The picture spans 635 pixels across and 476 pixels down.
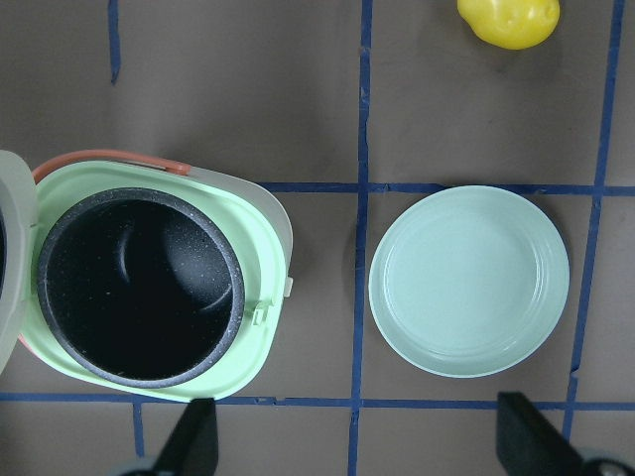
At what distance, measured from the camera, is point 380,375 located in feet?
1.655

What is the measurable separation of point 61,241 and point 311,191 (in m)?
0.238

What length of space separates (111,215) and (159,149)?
13.5 cm

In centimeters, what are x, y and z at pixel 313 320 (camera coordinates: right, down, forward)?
(-1.1, 9.3, 49.4)

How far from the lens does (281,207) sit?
17.60 inches

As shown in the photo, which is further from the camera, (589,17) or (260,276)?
(589,17)

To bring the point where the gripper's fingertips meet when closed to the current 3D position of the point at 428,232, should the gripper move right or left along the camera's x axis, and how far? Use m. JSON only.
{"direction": "right", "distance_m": 0.095}

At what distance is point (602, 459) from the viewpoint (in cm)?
51.9

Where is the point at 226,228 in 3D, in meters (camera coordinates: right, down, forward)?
(-0.062, -0.004, 0.293)

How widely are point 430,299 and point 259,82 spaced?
28.0 centimetres

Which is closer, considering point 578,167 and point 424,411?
point 578,167

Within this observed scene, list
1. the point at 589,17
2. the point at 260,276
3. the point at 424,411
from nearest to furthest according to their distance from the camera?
1. the point at 260,276
2. the point at 589,17
3. the point at 424,411

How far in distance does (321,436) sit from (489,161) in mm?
352

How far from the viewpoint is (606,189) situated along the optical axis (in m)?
0.463

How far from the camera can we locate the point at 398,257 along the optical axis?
467 mm

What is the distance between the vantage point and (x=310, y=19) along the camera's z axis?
43.8 cm

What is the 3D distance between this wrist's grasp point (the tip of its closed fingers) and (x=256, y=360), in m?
0.167

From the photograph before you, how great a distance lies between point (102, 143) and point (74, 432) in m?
0.331

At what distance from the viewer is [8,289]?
0.294 meters

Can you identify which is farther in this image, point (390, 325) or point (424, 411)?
point (424, 411)

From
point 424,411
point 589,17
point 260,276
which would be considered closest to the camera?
point 260,276

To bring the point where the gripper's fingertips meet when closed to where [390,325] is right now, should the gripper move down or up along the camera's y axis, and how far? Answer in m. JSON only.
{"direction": "down", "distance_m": 0.034}

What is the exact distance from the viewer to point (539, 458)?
11.9cm

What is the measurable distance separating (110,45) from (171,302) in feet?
0.846

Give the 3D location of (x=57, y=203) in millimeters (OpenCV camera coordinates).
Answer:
(-175, -20, 300)

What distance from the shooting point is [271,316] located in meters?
0.313

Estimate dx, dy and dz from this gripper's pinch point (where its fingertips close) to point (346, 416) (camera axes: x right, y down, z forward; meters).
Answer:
(0.015, 0.143, 0.354)
